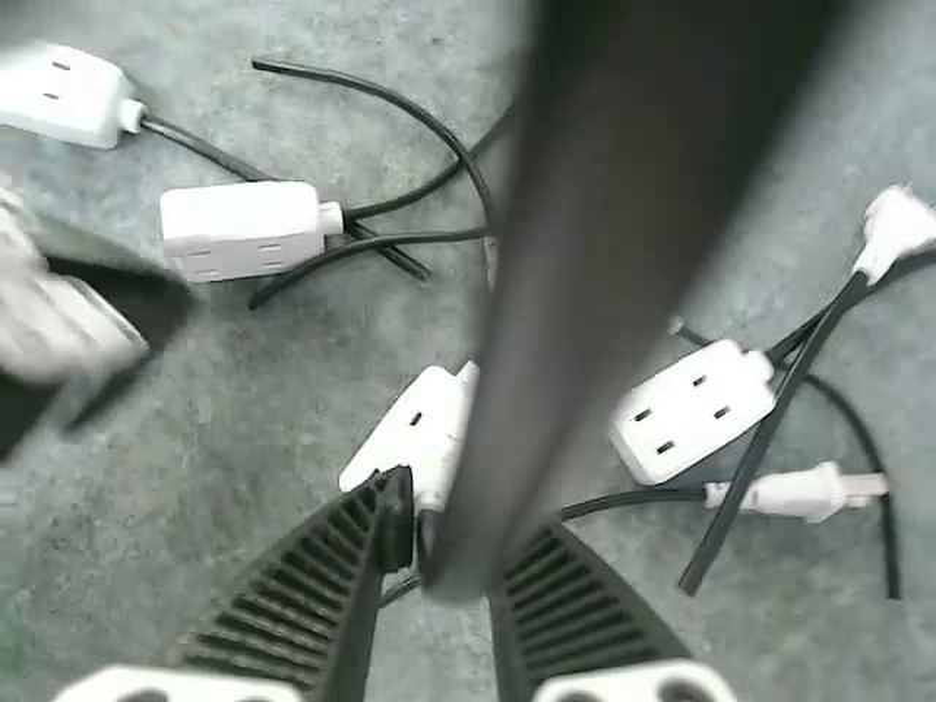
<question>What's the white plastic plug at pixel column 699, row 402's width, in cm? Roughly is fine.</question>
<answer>Approximately 3 cm</answer>
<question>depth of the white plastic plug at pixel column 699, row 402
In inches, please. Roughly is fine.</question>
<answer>Approximately 9 in</answer>
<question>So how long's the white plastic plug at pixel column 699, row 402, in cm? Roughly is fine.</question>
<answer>Approximately 6 cm</answer>
